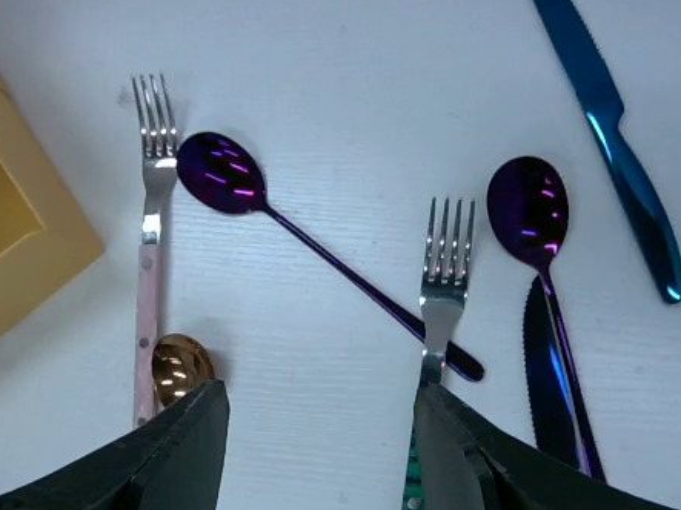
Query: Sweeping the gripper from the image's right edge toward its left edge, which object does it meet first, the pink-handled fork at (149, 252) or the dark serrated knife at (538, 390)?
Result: the dark serrated knife
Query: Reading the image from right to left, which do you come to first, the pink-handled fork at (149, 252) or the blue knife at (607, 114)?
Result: the blue knife
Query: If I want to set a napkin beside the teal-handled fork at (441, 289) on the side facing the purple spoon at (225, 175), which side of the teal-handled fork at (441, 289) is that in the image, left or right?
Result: left
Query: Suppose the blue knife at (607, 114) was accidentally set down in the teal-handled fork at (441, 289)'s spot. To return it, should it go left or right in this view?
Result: right
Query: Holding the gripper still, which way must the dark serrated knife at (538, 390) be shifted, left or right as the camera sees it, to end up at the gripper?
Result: left
